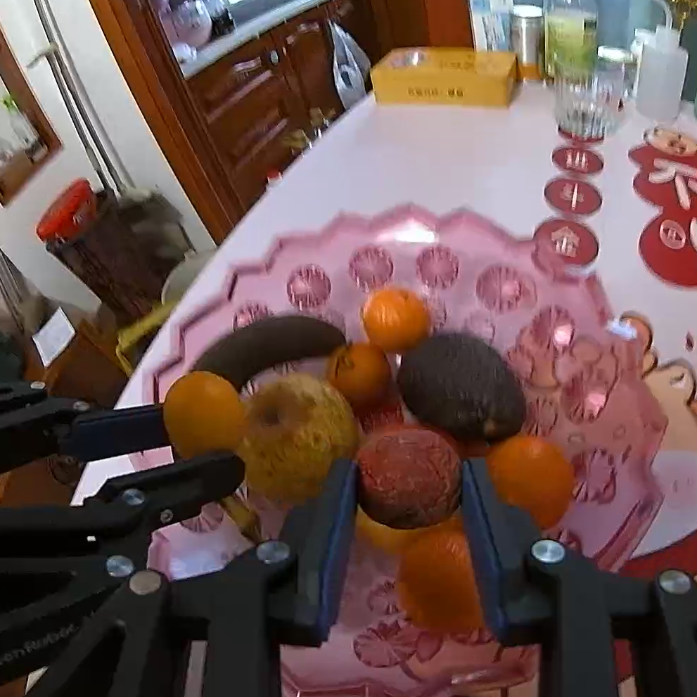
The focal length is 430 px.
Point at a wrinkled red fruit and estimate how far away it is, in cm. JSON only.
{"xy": [408, 468], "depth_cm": 11.7}
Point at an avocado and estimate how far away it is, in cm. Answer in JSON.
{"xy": [459, 385], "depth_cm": 20.3}
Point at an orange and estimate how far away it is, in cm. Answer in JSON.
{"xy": [533, 475], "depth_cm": 17.1}
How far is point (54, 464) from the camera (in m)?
0.78
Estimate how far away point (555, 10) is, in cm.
38.7
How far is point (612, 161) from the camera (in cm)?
38.4
